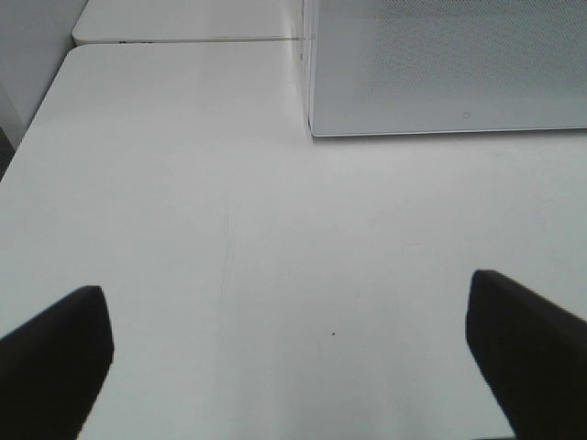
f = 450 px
How far does the surface at (402, 138) lie from the point of view of this shot, in cm? Digits only.
54.0
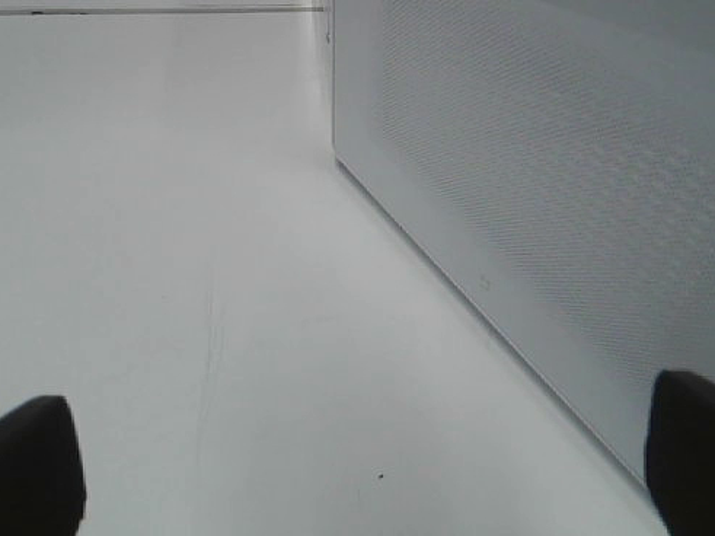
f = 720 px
How far does the surface at (134, 388) lie from the point of view of this shot, in cm? Digits only.
41.4
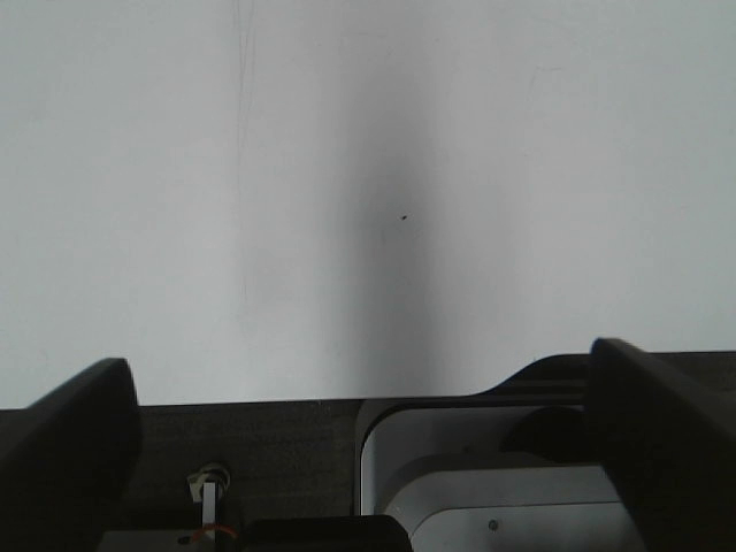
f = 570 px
How far does the surface at (588, 497) lie from the point of view of this shot, in cm? Digits only.
50.1
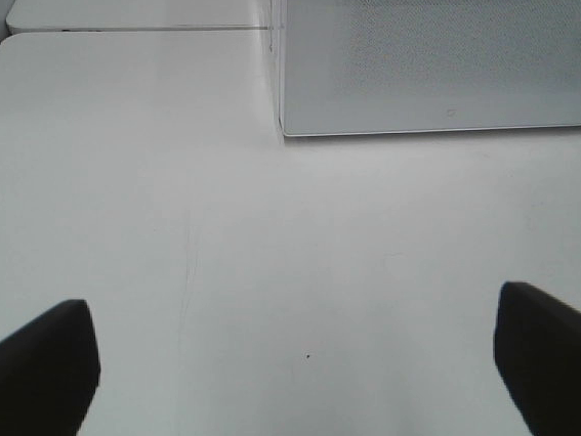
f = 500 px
How far does the surface at (336, 119) lie from the point of view of this shot, in cm? Digits only.
51.3
